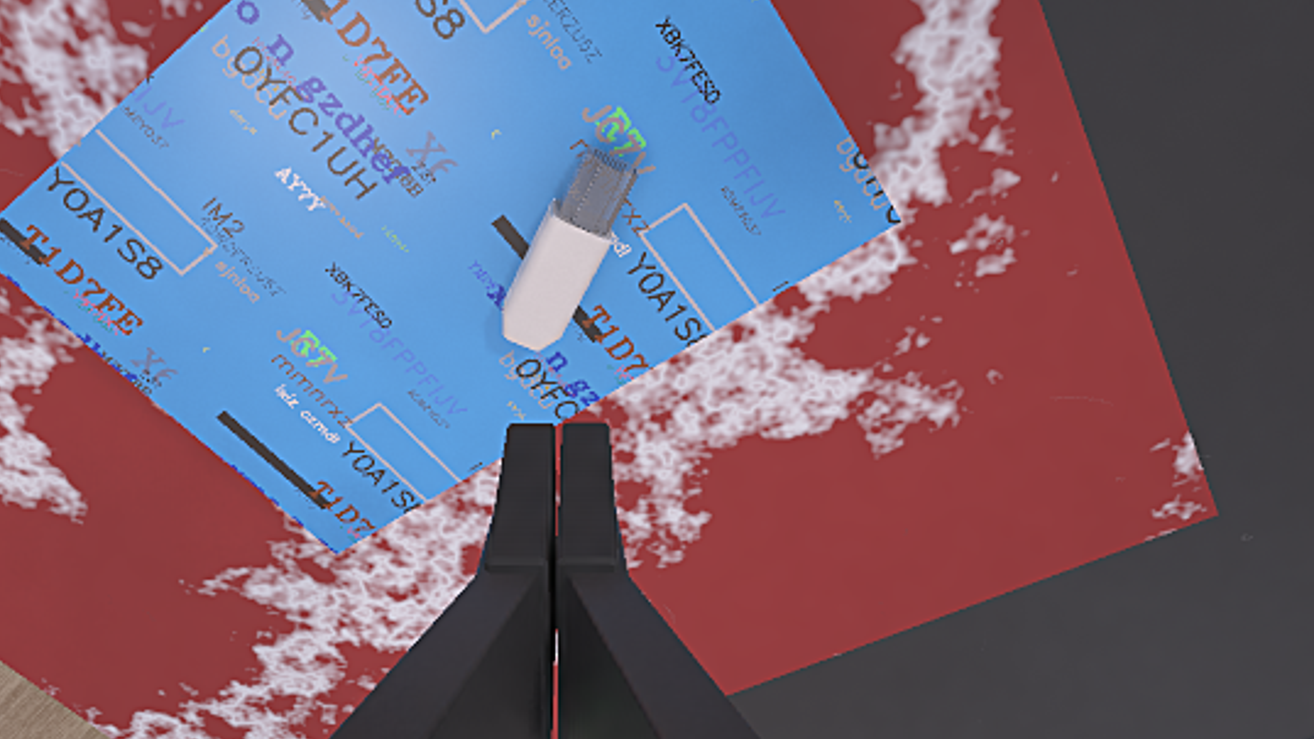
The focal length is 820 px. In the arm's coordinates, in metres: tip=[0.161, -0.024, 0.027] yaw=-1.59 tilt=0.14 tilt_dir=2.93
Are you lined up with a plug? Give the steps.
Plug: pixel (566, 250)
Where the gripper would land: (576, 255)
Error right in the picture ≈ -0.003 m
Error up in the picture ≈ 0.001 m
Picture right, in the arm's axes = (cos(yaw), sin(yaw)) = (cos(-1.59), sin(-1.59)) = (-0.019, -1.000)
Picture up, in the arm's axes = (-sin(yaw), cos(yaw)) = (1.000, -0.019)
Move = error right × picture right + error up × picture up = -0.003 × (-0.019, -1.000) + 0.001 × (1.000, -0.019) = (0.001, 0.003) m
Goal = tip + move = (0.161, -0.024) + (0.001, 0.003) = (0.162, -0.021) m
Distance to move = √(0.001² + 0.003²) = 0.003 m
Lined up (within 0.02 m)? 0.003 < 0.02, so yes
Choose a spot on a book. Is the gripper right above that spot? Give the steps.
Book: pixel (439, 145)
Where the gripper would land: (576, 255)
Error right in the picture ≈ -0.030 m
Error up in the picture ≈ 0.020 m
Picture right, in the arm's axes = (cos(yaw), sin(yaw)) = (cos(-1.59), sin(-1.59)) = (-0.019, -1.000)
Picture up, in the arm's axes = (-sin(yaw), cos(yaw)) = (1.000, -0.019)
Move = error right × picture right + error up × picture up = -0.030 × (-0.019, -1.000) + 0.020 × (1.000, -0.019) = (0.021, 0.030) m
Goal = tip + move = (0.161, -0.024) + (0.021, 0.030) = (0.182, 0.006) m
Distance to move = √(0.021² + 0.030²) = 0.037 m
Lined up (within 0.02 m)? 0.037 ≥ 0.02, so no
